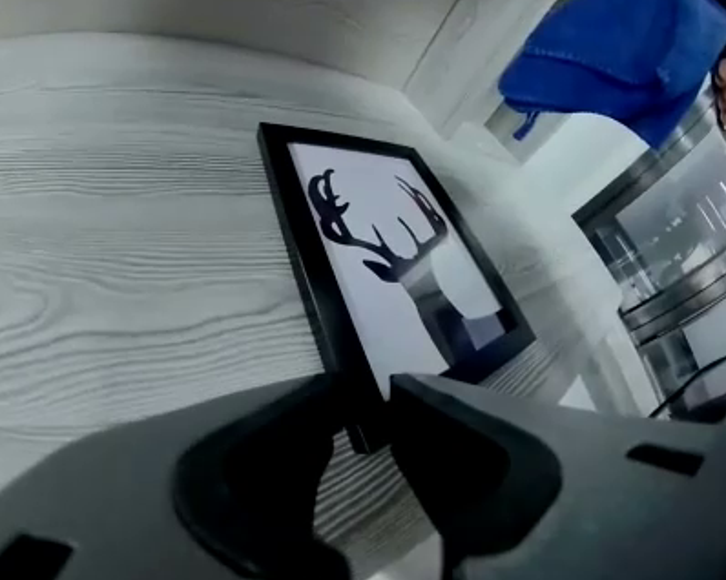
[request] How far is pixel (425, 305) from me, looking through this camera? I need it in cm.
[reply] 15.6 centimetres
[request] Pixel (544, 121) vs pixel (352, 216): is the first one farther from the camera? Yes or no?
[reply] yes
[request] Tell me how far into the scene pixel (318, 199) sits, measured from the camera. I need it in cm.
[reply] 16.6 centimetres
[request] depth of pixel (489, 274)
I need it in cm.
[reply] 19.6 centimetres
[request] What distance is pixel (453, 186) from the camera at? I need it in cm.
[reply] 27.6 centimetres
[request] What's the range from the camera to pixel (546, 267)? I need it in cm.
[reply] 29.0 centimetres
